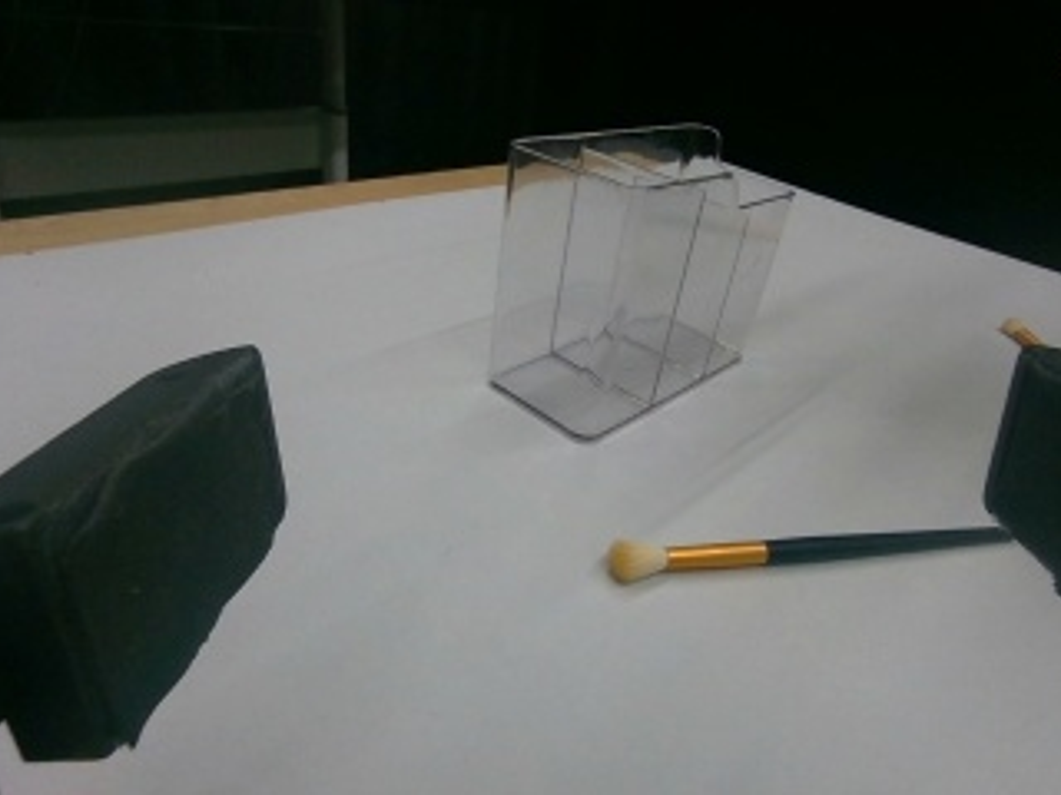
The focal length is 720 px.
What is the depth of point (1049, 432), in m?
0.078
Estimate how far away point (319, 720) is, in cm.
17.0
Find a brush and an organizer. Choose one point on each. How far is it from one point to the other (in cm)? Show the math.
Brush: pixel (810, 548), depth ≈ 24.2 cm
Organizer: pixel (631, 273), depth ≈ 25.1 cm
Offset across the image ≈ 11.1 cm
Depth offset = 25.1 − 24.2 = 0.9 cm
Straight-line distance = √(offset across the image² + depth offset²) = √(11.1² + 0.9²) = 11.1 cm
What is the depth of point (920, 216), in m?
0.806
